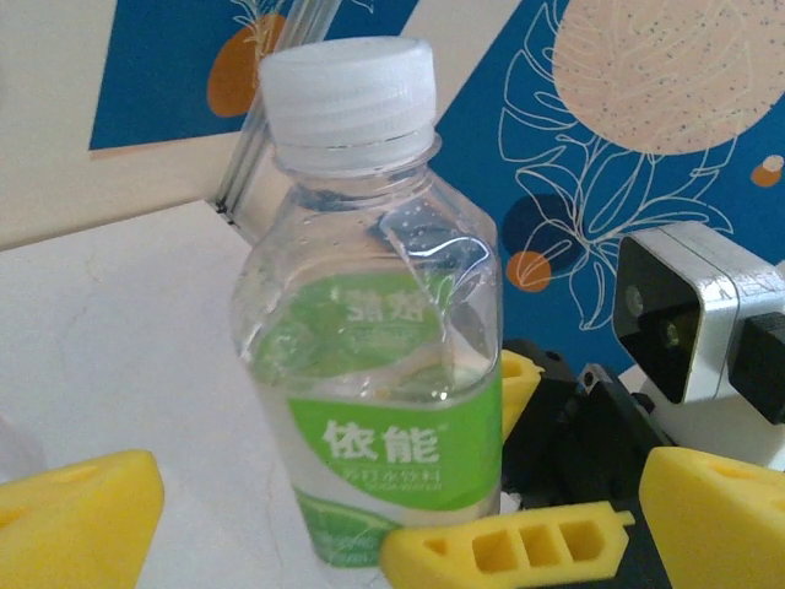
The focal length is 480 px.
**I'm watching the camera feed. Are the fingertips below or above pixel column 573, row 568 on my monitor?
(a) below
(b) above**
b

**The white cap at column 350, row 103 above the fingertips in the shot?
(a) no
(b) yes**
b

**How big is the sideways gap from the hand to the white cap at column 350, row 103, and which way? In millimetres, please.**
11 mm left

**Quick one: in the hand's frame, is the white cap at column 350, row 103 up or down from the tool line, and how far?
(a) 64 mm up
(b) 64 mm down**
a

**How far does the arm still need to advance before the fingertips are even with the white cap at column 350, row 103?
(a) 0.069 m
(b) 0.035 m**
b

